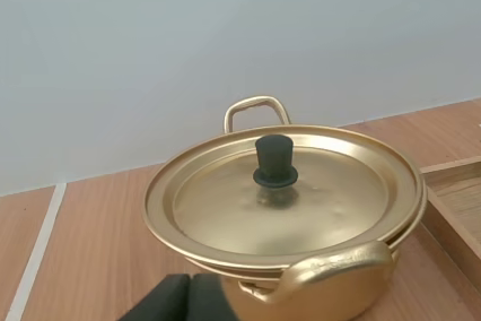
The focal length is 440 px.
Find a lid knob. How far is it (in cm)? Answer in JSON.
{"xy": [274, 149], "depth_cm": 26.3}
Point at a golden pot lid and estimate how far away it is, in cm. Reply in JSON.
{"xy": [340, 189], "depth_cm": 26.6}
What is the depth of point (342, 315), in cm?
25.9
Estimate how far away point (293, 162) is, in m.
0.299
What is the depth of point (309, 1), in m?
0.414
